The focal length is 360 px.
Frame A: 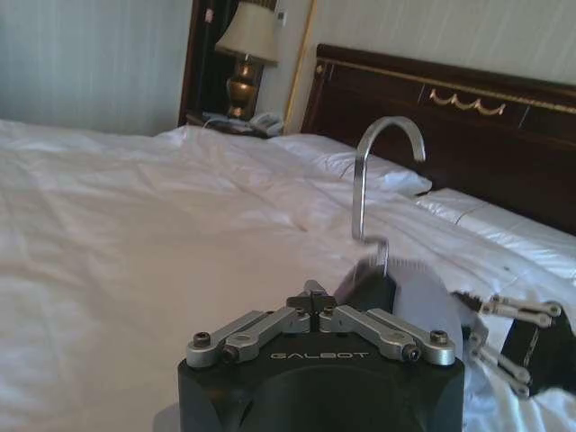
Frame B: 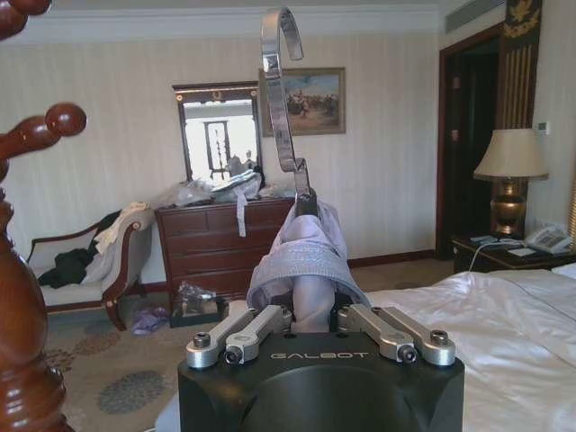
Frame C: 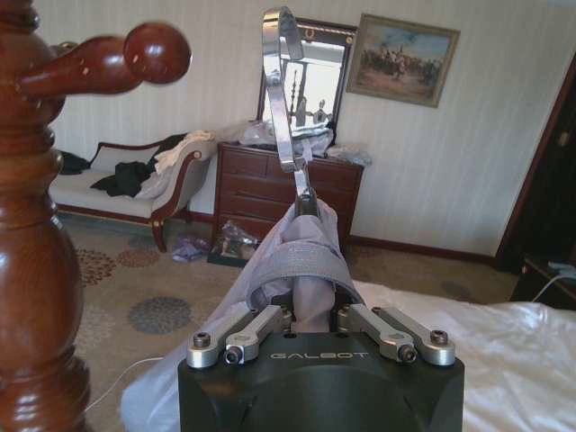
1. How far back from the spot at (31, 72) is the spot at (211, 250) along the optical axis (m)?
2.69m
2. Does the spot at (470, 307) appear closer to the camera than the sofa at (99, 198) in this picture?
yes
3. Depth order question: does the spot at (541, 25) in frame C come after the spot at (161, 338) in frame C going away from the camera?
yes
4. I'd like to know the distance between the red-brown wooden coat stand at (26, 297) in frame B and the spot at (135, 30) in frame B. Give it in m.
3.37m
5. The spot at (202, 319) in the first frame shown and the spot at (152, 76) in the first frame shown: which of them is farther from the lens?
the spot at (152, 76) in the first frame shown
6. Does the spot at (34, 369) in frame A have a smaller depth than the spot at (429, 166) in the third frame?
yes
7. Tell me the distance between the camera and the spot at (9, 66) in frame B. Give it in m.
2.96m
